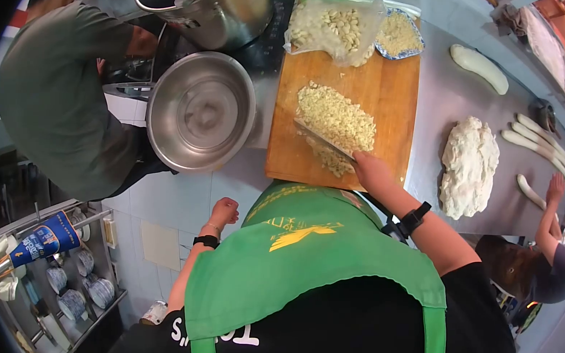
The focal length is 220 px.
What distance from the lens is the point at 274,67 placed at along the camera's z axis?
0.616 meters

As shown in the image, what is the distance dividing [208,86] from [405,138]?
625mm

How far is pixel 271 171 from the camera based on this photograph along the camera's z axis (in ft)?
2.126

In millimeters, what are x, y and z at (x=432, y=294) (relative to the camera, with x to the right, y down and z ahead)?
(129, 105, 142)

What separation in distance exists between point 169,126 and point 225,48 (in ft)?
0.930

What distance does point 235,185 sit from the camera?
1.396 metres

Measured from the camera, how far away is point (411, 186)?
26.24 inches

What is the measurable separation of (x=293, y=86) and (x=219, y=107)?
0.229m

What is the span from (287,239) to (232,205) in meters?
0.467

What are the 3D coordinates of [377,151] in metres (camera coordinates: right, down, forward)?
(0.280, -0.077, 0.618)

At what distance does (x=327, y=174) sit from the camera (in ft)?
2.067

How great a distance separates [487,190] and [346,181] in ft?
1.772

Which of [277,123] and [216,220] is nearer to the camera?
[216,220]

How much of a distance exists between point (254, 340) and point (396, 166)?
633 mm

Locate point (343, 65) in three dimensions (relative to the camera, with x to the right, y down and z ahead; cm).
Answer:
(15.8, -30.4, 53.4)

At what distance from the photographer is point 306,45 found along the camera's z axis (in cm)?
53.6

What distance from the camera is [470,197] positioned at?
55.1cm

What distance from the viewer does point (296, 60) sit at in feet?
1.951

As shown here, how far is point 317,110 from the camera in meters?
0.602
